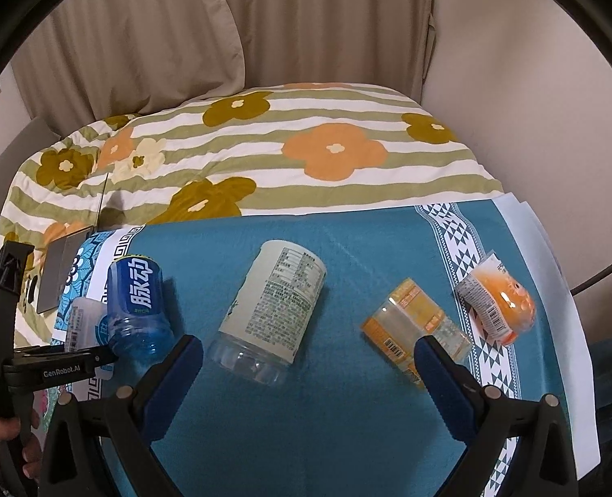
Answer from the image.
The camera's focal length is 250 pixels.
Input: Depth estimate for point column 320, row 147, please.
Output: About 675 mm
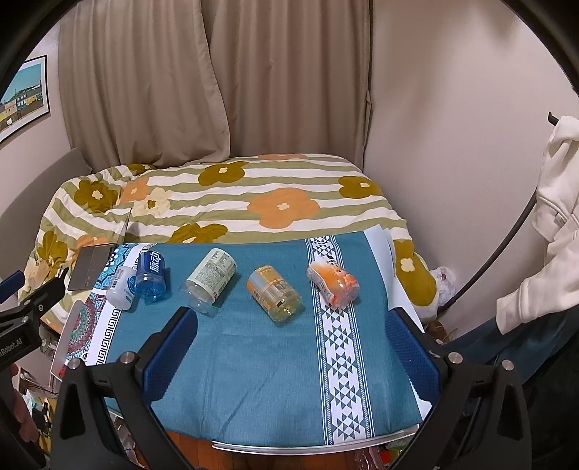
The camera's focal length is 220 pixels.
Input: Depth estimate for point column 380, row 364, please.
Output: About 294 mm
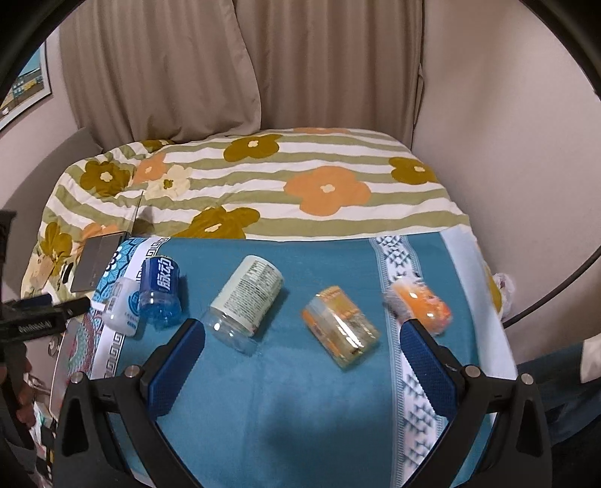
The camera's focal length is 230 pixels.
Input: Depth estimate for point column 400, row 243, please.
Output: About 381 mm
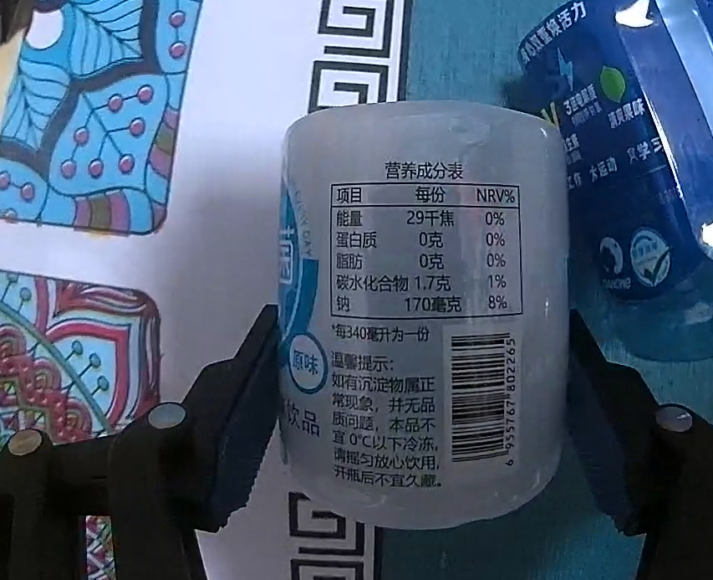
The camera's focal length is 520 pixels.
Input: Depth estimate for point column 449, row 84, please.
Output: About 139 mm
